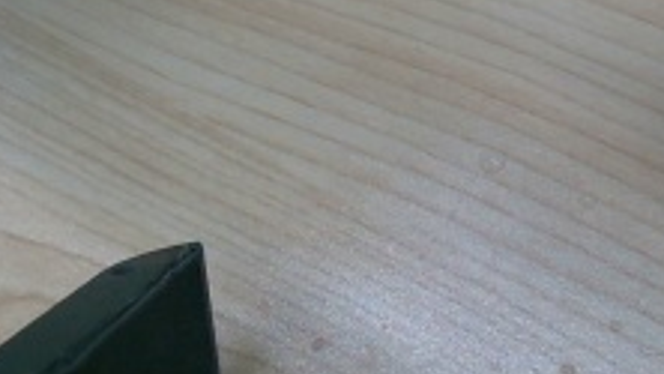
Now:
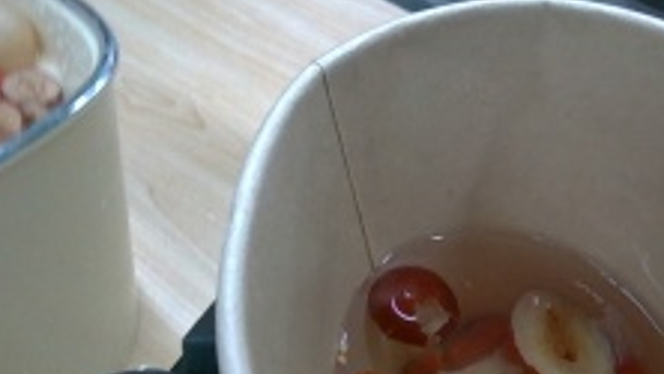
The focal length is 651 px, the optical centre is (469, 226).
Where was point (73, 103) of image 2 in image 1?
out of view
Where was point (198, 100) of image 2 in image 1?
out of view
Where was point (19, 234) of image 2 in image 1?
out of view
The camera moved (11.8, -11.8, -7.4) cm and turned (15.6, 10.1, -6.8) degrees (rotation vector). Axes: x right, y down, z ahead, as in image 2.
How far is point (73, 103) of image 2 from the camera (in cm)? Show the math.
Match in image 1: out of view, so can't triangulate
Depth ~ 16.8 cm
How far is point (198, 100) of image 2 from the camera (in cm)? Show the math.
Match in image 1: out of view, so can't triangulate
Depth ~ 36.7 cm
